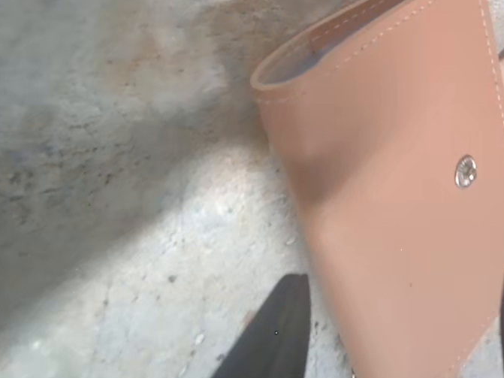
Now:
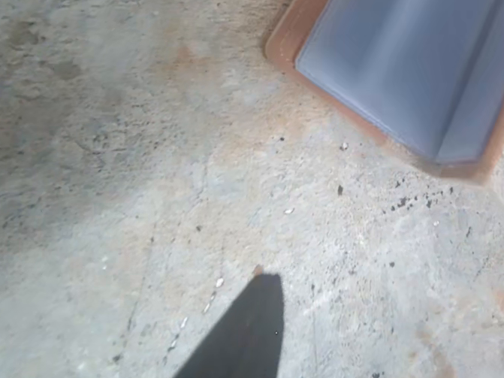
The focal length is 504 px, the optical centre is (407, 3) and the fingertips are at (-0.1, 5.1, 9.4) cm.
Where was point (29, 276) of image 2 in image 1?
out of view
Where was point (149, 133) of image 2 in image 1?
[98, 163]
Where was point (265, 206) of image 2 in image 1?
[260, 239]
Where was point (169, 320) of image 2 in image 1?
out of view
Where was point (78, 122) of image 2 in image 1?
out of view
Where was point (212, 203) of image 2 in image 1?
[189, 245]
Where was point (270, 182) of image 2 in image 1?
[267, 209]
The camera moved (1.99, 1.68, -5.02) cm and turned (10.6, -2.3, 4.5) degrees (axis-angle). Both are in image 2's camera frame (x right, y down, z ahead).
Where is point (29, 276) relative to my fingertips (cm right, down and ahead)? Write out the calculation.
Match in image 1: out of view, so can't triangulate
Depth by eye ≈ 12.5 cm
Right of the camera ≈ -9.4 cm
Down from the camera ≈ 6.3 cm
Offset = (right, down, depth) − fingertips = (-9.4, 6.3, 12.5) − (-0.1, 5.1, 9.4) = (-9.3, 1.2, 3.1) cm
Would the fingertips close on that exact spot? no
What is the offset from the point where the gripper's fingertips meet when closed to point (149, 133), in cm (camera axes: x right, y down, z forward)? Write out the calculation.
Match in image 1: (98, 163)
Lens distortion: small
Corrected for the turn = (98, 163) rotated by (-10.6, 2.3, -4.5) degrees = (118, 293)
Parallax in y = 293 − 133 = 160 px
Pixels from centre = 293 − 3 = 290 px
Depth = (focal length × move down − pixels from centre × move ahead) ÷ parallax = (504 × 1.68 − 290 × (-5.02)) ÷ 160 = (846.72 − (-1455.8)) ÷ 160 = 2302.52 ÷ 160 = 14.4 cm
Right of the camera ≈ -7.3 cm
Down from the camera ≈ 3.4 cm
Offset = (right, down, depth) − fingertips = (-7.3, 3.4, 14.4) − (-0.1, 5.1, 9.4) = (-7.2, -1.7, 5.0) cm
Would the fingertips close on that exact spot? no
